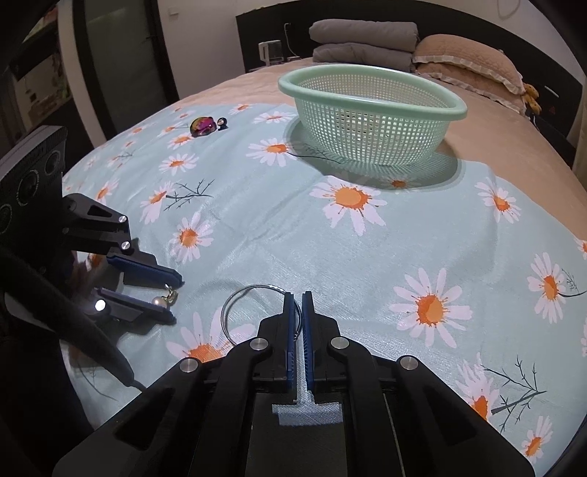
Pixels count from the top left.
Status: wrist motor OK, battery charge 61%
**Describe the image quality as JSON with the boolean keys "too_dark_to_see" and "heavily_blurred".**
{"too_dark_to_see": false, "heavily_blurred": false}

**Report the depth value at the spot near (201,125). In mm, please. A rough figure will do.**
I'd say 304 millimeters.

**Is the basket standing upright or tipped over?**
Standing upright

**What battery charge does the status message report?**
61%

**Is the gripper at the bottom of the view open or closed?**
The gripper is nearly closed, with its two fingertips close together around a thin ring.

